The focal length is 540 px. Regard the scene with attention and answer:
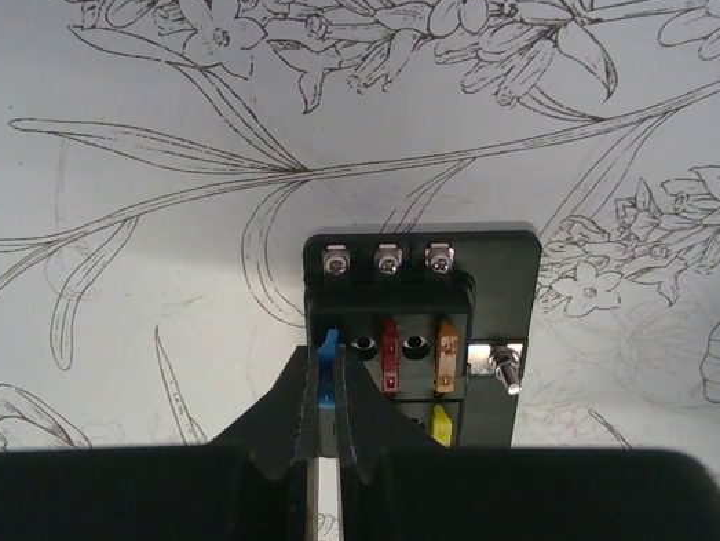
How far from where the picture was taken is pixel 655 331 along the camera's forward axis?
180mm

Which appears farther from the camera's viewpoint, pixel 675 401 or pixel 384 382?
pixel 675 401

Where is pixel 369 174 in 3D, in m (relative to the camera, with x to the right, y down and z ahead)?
(0.003, -0.027, 0.155)

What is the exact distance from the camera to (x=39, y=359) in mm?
180

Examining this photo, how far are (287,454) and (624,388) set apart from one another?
0.511 feet

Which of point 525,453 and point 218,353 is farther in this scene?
point 218,353

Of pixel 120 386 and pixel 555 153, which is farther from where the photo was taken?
pixel 120 386

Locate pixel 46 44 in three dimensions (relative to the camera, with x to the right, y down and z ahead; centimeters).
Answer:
(-8.2, -5.9, 13.8)

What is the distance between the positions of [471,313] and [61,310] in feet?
0.43

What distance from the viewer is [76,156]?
15.1 centimetres

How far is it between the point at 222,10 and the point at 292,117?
0.102 ft

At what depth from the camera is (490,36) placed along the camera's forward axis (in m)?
0.14

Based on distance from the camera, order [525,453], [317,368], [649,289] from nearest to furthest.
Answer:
[525,453] < [317,368] < [649,289]

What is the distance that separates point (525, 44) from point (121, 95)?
0.11 m

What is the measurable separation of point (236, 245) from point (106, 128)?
1.90 inches

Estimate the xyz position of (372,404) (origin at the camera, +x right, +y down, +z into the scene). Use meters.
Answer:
(0.002, 0.025, 0.099)

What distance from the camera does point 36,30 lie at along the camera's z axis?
13.7 cm

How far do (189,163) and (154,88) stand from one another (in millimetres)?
21

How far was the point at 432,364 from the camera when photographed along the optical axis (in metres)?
0.16

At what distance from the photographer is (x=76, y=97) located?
144mm

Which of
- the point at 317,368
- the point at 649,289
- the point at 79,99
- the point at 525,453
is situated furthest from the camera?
the point at 649,289

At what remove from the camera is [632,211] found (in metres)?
0.16

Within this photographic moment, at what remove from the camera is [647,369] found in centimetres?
18.7
